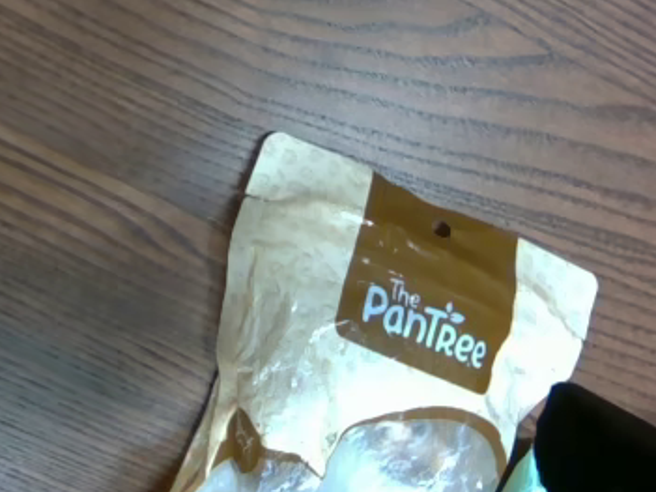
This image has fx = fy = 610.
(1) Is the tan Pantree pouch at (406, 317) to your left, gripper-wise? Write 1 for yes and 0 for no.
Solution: 0
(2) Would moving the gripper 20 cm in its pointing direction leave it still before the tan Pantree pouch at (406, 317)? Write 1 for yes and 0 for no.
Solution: 0
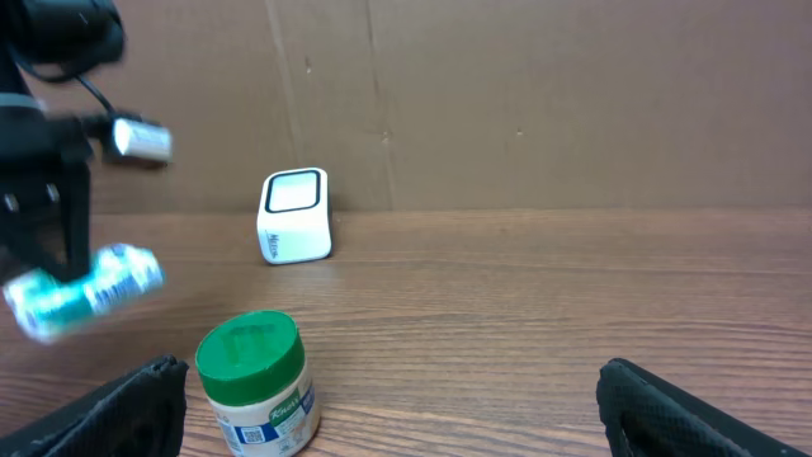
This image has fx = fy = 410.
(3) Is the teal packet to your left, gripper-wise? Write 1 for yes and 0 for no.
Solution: 1
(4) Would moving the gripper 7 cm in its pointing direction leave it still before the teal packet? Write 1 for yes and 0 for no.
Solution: 1
